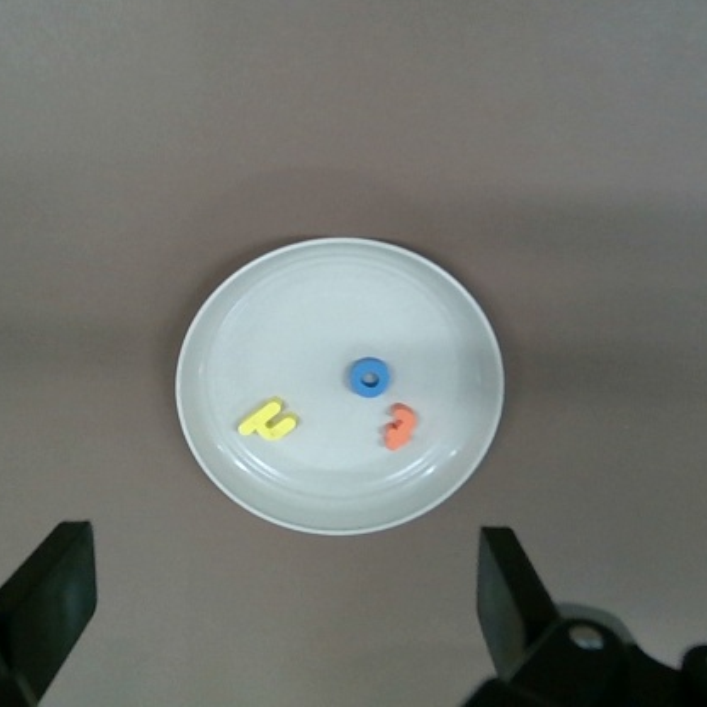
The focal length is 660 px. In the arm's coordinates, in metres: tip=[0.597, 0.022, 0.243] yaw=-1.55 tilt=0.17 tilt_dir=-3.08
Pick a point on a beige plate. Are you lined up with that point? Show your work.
Beige plate: at (298, 301)
Going straight down, the gripper lands at: (309, 286)
Offset right in the image ≈ -0.007 m
Offset up in the image ≈ -0.010 m
Image right, in the arm's axes = (cos(yaw), sin(yaw)) = (cos(-1.55), sin(-1.55)) = (0.021, -1.000)
Image up, in the arm's axes = (-sin(yaw), cos(yaw)) = (1.000, 0.021)
Move = offset right · image right + offset up · image up = -0.007 · (0.021, -1.000) + (-0.010) · (1.000, 0.021) = (-0.010, 0.007) m
New position = tip + move = (0.597, 0.022) + (-0.010, 0.007) = (0.587, 0.029) m
Length of the move = √((-0.010)² + 0.007²) = 0.012 m
Lined up (within 0.02 m)? 0.012 < 0.02, so yes
